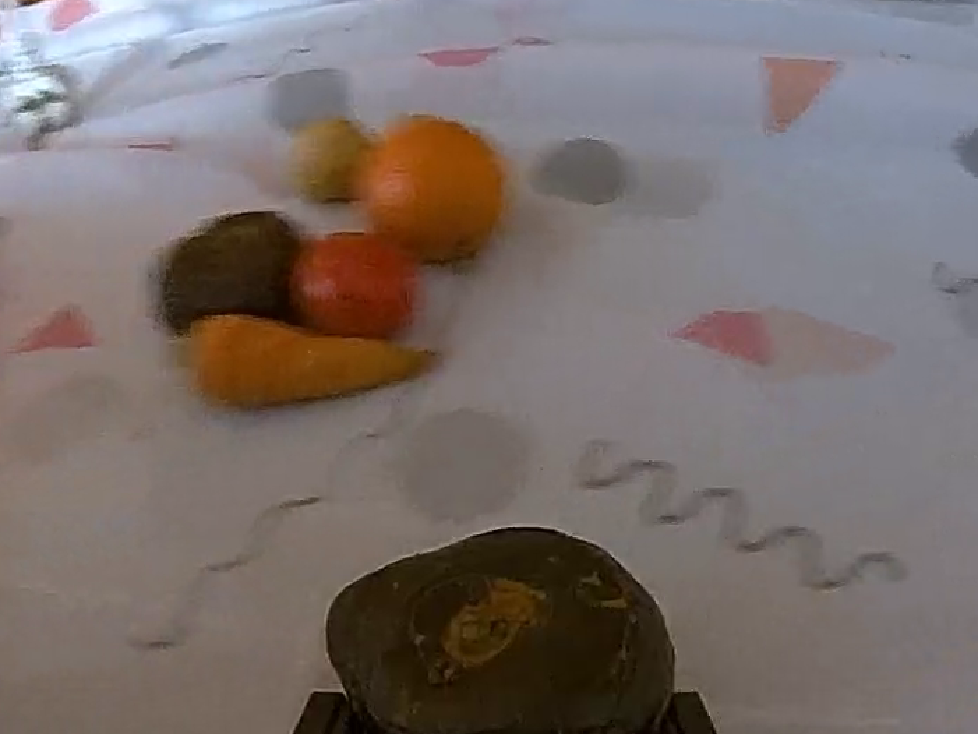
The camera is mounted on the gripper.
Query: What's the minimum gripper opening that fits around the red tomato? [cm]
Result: 3.0
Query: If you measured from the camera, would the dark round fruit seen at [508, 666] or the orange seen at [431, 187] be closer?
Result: dark round fruit
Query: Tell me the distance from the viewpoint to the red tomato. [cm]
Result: 19.7
